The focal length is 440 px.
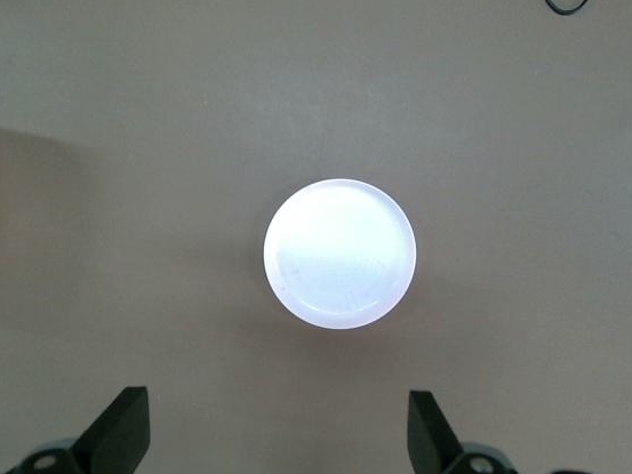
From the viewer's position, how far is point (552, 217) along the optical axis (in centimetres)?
54.4

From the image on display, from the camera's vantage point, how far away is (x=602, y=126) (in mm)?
529

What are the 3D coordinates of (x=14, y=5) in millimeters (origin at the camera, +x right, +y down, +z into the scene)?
(-366, -282, 531)

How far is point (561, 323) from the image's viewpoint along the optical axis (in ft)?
1.83

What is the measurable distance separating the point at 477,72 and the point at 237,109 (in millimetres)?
290

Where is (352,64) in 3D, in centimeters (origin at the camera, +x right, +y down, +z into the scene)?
(4.4, -20.6, 52.8)

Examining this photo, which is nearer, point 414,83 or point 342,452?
point 414,83

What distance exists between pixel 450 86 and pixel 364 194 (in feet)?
0.54

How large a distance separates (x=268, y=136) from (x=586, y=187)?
1.291ft

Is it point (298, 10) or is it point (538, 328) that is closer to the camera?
point (298, 10)

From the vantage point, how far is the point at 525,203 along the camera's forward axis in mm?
543

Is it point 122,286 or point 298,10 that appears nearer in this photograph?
point 298,10

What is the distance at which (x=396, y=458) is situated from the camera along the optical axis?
1.928 ft

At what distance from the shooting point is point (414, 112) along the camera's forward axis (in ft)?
1.75

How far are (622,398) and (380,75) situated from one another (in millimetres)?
515

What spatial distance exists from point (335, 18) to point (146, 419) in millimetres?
496

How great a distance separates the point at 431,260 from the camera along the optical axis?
0.55 metres

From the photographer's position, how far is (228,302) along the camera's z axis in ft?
1.86

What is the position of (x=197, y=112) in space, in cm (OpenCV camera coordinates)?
(-14.6, -15.3, 54.0)

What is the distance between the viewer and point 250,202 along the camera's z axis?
0.55 metres

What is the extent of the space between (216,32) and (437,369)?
0.50m
